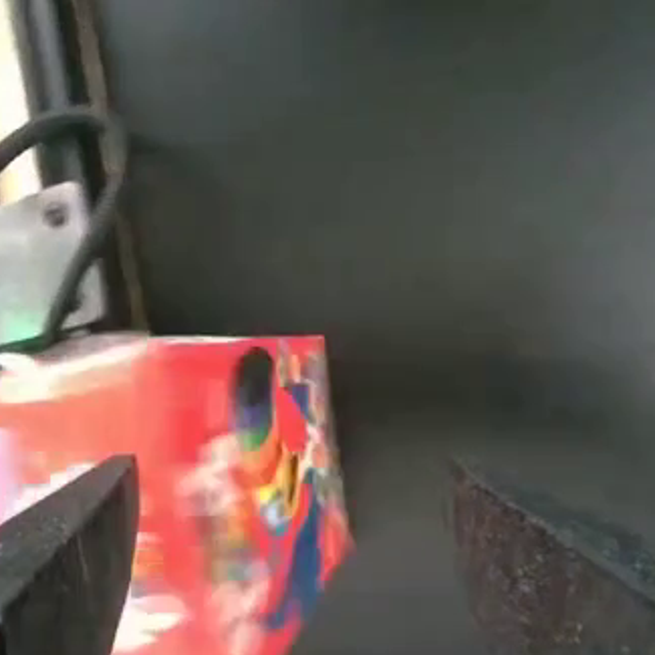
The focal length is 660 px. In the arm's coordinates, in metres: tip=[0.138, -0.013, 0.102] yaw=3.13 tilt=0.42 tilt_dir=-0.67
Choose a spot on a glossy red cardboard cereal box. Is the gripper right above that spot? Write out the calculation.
Glossy red cardboard cereal box: at (186, 502)
Where the gripper would land: (380, 395)
Error right in the image ~ -0.023 m
Error up in the image ~ -0.008 m
Image right, in the arm's axes = (cos(yaw), sin(yaw)) = (cos(3.13), sin(3.13)) = (-1.000, 0.012)
Image up, in the arm's axes = (-sin(yaw), cos(yaw)) = (-0.012, -1.000)
Move = error right * image right + error up * image up = -0.023 * (-1.000, 0.012) + (-0.008) * (-0.012, -1.000) = (0.023, 0.008) m
New position = tip + move = (0.138, -0.013) + (0.023, 0.008) = (0.161, -0.005) m
Length of the move = sqrt(0.023**2 + 0.008**2) = 0.024 m
Lined up (within 0.02 m)? 0.024 >= 0.02, so no
